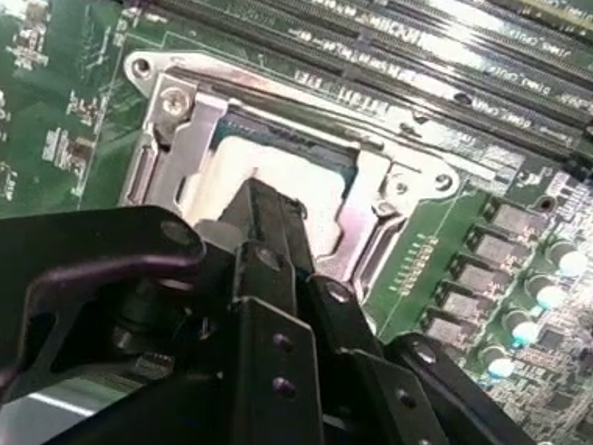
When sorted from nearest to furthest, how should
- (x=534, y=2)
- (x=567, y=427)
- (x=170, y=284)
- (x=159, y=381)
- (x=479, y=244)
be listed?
(x=159, y=381) < (x=170, y=284) < (x=534, y=2) < (x=479, y=244) < (x=567, y=427)

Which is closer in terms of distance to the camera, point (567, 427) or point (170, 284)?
point (170, 284)

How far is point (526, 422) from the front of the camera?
0.231 metres

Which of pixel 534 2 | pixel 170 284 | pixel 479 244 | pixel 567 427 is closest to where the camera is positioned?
pixel 170 284

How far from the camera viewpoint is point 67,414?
0.689 ft

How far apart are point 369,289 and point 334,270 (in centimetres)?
1.4

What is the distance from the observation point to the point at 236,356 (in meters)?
0.085

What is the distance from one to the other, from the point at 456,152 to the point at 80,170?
0.376ft

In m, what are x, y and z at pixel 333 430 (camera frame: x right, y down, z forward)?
(0.005, 0.031, 0.093)

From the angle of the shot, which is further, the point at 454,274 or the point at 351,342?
the point at 454,274

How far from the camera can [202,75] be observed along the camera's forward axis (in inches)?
6.95

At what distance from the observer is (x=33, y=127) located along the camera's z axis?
7.19 inches

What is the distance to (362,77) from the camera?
0.589ft

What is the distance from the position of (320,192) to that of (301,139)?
17mm

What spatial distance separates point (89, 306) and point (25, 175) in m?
0.105

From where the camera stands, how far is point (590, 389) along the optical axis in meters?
0.226

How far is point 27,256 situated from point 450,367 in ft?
0.264

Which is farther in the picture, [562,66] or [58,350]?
[562,66]

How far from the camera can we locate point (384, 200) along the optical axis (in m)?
0.191

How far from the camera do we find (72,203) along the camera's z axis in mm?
192

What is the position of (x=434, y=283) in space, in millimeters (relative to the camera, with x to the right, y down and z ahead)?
(45, 20, 207)

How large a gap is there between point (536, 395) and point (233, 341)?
17.0 cm

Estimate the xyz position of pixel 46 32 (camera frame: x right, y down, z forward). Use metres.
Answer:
(-0.072, -0.055, 0.173)
